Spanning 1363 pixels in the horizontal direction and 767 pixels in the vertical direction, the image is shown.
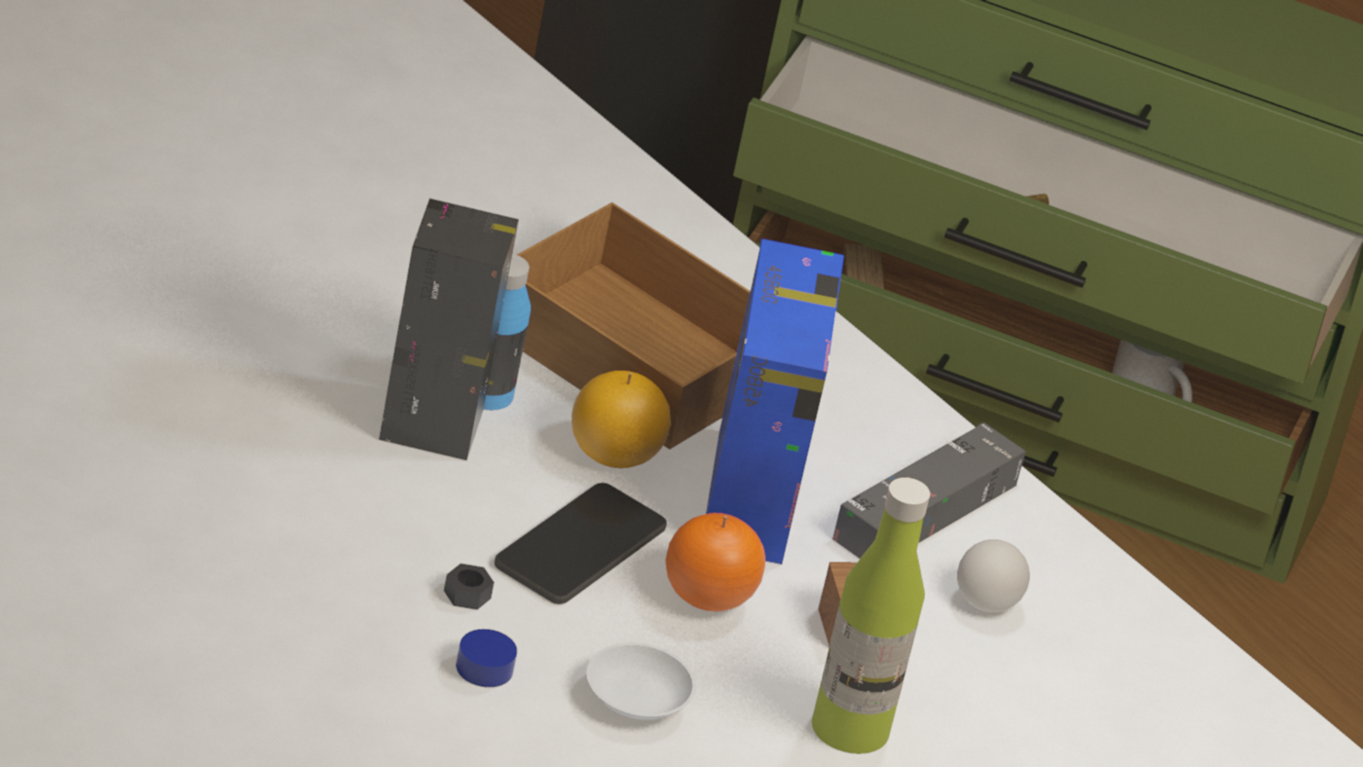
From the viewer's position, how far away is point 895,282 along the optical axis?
19.152 ft

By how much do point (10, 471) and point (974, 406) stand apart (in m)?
1.75

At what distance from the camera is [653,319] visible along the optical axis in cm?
450.8

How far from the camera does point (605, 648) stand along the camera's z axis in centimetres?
414.3

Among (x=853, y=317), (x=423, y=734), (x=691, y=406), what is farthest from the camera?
(x=853, y=317)

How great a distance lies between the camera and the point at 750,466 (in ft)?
13.89

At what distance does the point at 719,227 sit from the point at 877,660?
26.14 inches

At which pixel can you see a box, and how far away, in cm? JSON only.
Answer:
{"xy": [949, 482], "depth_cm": 434.6}

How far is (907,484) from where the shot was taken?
401.7 centimetres

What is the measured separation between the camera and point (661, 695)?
4.13 m

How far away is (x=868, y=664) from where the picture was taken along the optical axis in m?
4.07

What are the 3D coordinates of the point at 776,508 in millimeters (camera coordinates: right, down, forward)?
(73, 97, 4256)

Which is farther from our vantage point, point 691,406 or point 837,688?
point 691,406

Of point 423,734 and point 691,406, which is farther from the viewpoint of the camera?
point 691,406

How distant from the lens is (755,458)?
4230 mm

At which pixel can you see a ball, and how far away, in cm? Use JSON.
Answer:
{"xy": [993, 575], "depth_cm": 424.9}

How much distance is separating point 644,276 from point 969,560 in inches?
17.01

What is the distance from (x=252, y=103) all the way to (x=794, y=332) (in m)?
0.67

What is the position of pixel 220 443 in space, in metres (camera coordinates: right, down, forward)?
(-0.359, 0.047, 4.291)
